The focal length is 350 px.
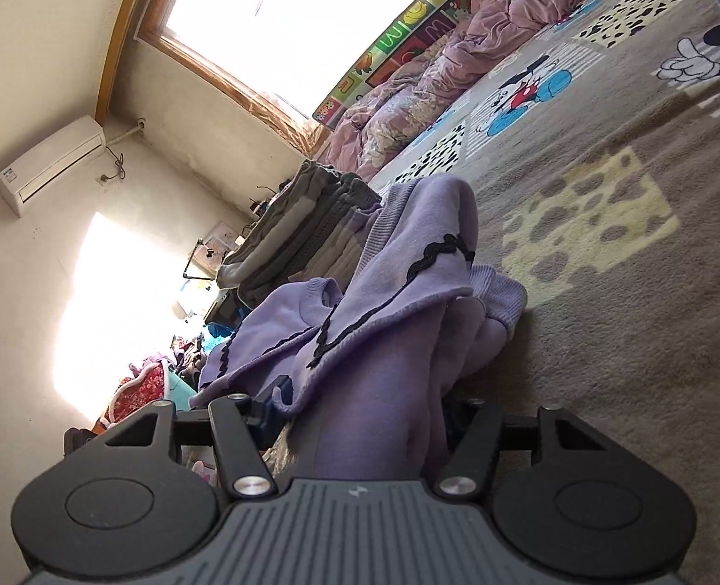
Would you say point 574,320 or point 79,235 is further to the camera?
point 79,235

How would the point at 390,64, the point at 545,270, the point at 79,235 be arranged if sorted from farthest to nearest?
1. the point at 79,235
2. the point at 390,64
3. the point at 545,270

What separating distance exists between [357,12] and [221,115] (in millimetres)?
1039

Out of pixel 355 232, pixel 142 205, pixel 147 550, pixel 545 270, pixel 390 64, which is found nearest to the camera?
pixel 147 550

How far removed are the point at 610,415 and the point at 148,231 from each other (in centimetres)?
231.6

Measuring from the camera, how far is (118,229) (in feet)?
5.778

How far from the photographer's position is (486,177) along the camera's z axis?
38.7cm

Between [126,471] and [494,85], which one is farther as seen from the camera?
[494,85]

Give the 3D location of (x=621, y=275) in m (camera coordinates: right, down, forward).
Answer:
(0.145, -0.010, 0.154)

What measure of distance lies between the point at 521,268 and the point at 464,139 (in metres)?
0.477

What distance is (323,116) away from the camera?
164.8cm

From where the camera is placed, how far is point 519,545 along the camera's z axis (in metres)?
0.039

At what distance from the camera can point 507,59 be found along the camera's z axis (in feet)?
2.781

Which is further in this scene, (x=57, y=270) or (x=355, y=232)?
(x=57, y=270)

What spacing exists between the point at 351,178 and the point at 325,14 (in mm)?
1466

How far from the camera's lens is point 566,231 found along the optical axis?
0.219 m

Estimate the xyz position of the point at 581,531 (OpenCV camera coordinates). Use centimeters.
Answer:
(3.7, 3.9, 3.9)

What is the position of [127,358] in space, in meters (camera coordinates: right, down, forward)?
(-1.217, 0.339, 1.525)

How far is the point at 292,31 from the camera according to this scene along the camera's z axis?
141.6 cm

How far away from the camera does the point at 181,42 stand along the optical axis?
61.25 inches

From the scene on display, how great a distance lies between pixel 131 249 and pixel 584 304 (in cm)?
221.0

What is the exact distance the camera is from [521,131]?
396mm

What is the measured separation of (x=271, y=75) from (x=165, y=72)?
2.650 feet
